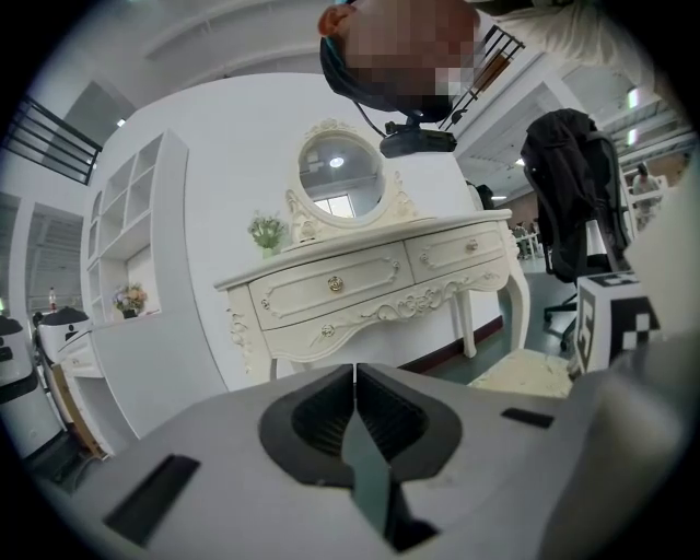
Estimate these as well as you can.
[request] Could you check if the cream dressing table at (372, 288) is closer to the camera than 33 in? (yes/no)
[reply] Yes
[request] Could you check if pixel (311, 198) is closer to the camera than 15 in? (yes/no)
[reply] No
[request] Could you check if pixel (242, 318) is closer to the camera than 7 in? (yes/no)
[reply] No
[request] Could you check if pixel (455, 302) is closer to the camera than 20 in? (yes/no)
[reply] No
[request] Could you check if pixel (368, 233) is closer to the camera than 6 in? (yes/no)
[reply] No
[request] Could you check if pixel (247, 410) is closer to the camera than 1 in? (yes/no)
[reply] No
